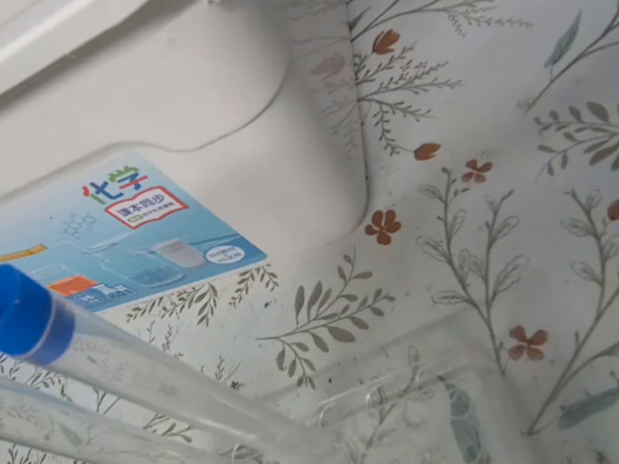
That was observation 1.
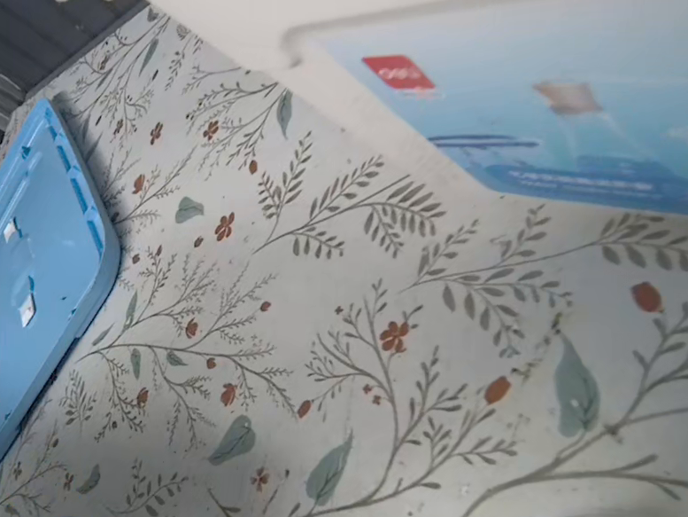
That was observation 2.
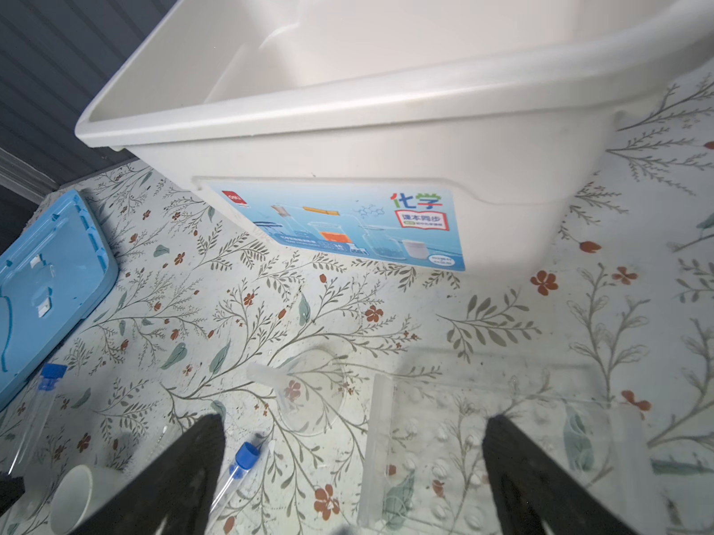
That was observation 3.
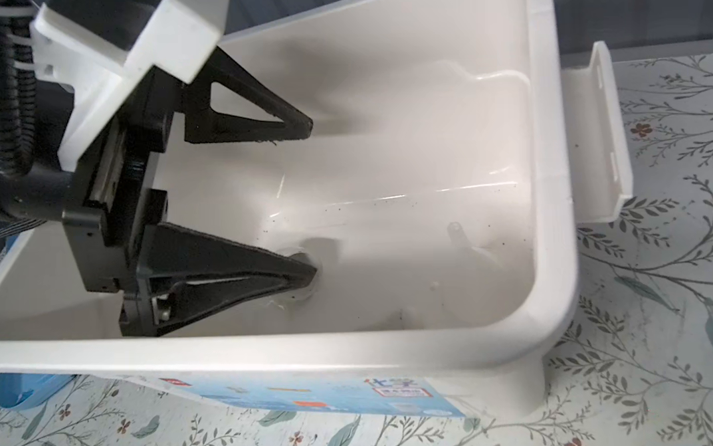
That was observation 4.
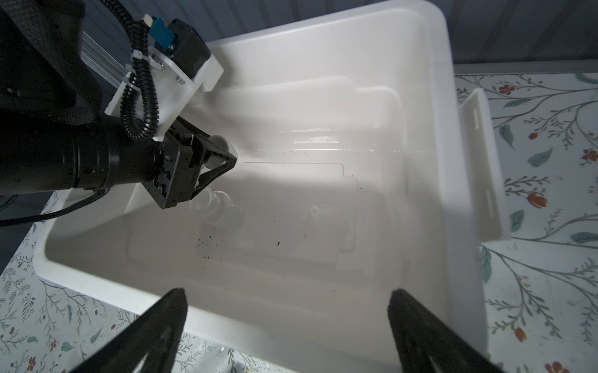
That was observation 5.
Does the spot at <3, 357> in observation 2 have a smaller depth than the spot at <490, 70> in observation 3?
No
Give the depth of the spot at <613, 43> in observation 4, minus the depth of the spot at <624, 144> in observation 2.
27 cm
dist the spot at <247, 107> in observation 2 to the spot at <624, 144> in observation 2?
26 cm
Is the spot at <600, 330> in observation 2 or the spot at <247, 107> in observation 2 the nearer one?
The spot at <600, 330> in observation 2
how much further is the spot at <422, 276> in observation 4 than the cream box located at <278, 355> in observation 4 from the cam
19 cm
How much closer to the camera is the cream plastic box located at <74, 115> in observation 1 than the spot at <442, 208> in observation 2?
10 cm
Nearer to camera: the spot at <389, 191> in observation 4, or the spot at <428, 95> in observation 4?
The spot at <428, 95> in observation 4
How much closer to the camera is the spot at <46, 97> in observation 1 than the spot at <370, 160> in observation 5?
13 cm
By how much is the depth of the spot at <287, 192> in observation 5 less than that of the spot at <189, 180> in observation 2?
8 cm
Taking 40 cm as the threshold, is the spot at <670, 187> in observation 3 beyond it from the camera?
No
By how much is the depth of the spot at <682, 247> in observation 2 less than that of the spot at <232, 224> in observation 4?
24 cm
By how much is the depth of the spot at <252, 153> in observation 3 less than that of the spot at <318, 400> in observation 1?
9 cm
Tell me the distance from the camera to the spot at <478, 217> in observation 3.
15 cm
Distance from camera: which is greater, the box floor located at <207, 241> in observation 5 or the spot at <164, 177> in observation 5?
The box floor located at <207, 241> in observation 5
